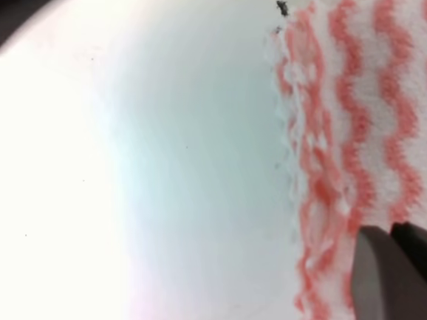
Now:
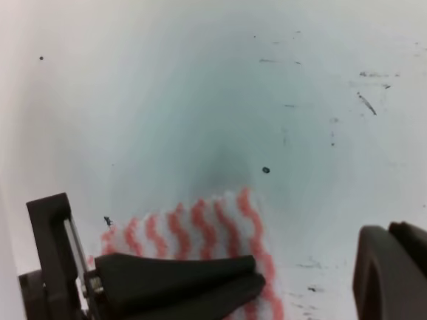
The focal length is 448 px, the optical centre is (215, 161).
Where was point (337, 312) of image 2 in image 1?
out of view
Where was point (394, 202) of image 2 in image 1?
out of view
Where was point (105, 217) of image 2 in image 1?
[278, 2]
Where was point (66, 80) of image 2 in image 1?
out of view
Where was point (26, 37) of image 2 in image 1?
out of view
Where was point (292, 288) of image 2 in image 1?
out of view
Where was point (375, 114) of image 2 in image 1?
out of view
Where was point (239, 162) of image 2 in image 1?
out of view
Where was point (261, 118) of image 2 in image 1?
out of view
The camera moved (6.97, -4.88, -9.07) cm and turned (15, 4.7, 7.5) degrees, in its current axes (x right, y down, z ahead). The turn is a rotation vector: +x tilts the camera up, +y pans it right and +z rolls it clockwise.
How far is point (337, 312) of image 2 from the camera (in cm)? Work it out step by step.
In image 1: out of view, so can't triangulate
Depth ≈ 21.7 cm
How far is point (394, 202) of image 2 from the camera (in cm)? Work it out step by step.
In image 1: out of view, so can't triangulate
Depth ≈ 21.3 cm
